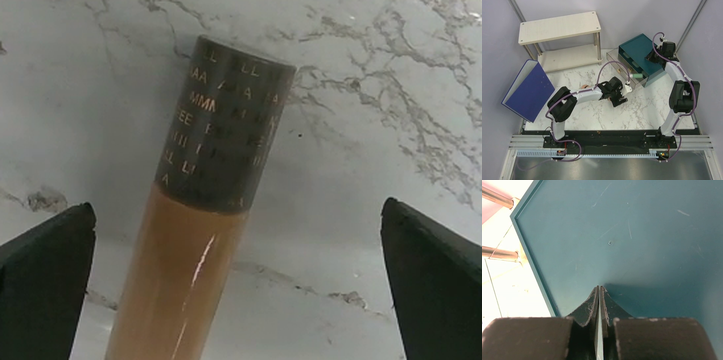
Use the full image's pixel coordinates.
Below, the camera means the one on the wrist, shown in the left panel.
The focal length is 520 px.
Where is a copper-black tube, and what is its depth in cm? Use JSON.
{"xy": [193, 255], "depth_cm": 15.1}
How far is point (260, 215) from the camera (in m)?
0.178
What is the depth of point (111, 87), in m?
0.173
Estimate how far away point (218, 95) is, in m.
0.143
